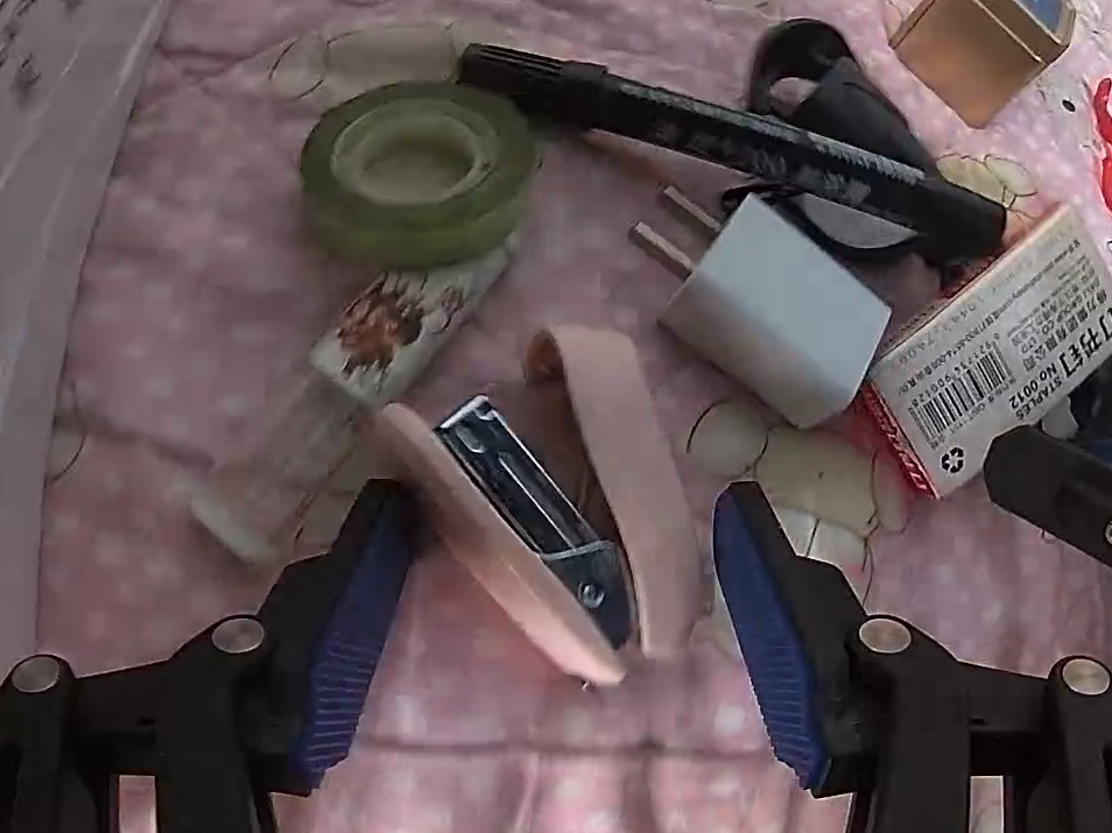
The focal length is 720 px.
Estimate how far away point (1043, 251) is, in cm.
13.7
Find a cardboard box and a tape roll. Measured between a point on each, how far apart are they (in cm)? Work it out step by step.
Cardboard box: at (1013, 344), depth ≈ 13.8 cm
Tape roll: at (417, 175), depth ≈ 14.1 cm
Offset across the image ≈ 13.5 cm
Depth offset = 14.1 - 13.8 = 0.3 cm
Distance = √(offset across the image² + depth offset²) = √(13.5² + 0.3²) = 13.5 cm
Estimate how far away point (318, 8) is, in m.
0.166
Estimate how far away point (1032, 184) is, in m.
0.210
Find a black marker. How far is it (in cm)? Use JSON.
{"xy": [955, 223], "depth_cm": 16.0}
